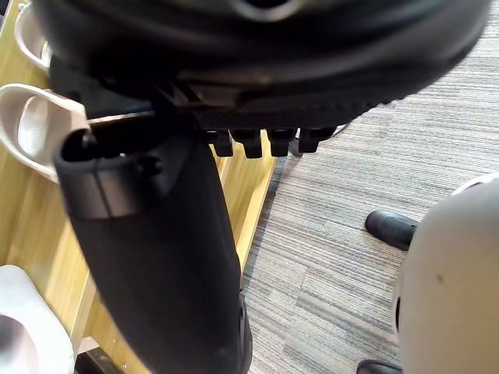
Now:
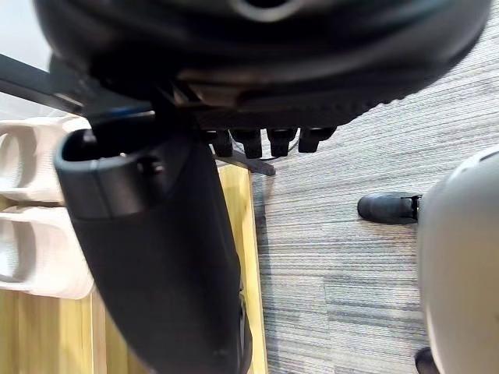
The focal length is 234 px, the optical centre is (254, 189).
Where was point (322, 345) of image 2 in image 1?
[281, 323]
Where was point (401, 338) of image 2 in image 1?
[354, 344]
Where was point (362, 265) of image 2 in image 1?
[347, 270]
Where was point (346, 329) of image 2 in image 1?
[308, 318]
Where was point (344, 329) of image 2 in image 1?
[306, 318]
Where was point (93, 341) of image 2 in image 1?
hidden
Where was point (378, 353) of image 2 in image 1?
[328, 348]
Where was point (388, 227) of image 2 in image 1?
[387, 247]
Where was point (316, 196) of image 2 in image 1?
[331, 193]
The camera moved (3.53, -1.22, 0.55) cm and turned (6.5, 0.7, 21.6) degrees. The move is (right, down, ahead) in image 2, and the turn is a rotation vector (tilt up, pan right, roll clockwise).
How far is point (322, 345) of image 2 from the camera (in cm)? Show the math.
Same point in image 1: (281, 323)
Lens distortion: small
Without the rotation = (281, 323) rotated by (-6.5, -0.7, -21.6) degrees = (336, 339)
Shift in x = 336 − 322 = 14 px
Pixels from centre = 336 − 254 = 82 px
Depth = (focal length × move right − pixels from centre × move ahead) ÷ shift = (234 × 3.53 − 82 × 0.55) ÷ 14 = (826.02 − 45.1) ÷ 14 = 780.92 ÷ 14 = 55.8 cm
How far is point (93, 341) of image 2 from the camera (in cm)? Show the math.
Same point in image 1: hidden, so can't triangulate
Depth by eye ≈ 23.4 cm
